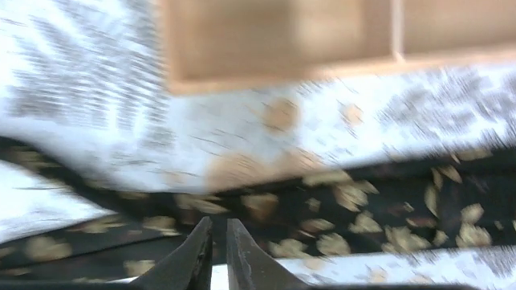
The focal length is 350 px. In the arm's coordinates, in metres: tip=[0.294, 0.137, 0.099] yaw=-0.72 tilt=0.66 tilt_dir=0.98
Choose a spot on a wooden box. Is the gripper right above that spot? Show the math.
Wooden box: at (253, 36)
Where the gripper would land: (235, 180)
Offset right in the picture ≈ 0.012 m
Offset up in the picture ≈ 0.091 m
Picture right, in the arm's axes = (cos(yaw), sin(yaw)) = (cos(-0.72), sin(-0.72)) = (0.752, -0.659)
Picture up, in the arm's axes = (-sin(yaw), cos(yaw)) = (0.659, 0.752)
Move = offset right × picture right + offset up × picture up = 0.012 × (0.752, -0.659) + 0.091 × (0.659, 0.752) = (0.069, 0.061) m
Target = tip + move = (0.294, 0.137) + (0.069, 0.061) = (0.363, 0.198) m
Length of the move = √(0.069² + 0.061²) = 0.092 m
Lined up (within 0.02 m)? 0.092 ≥ 0.02, so no
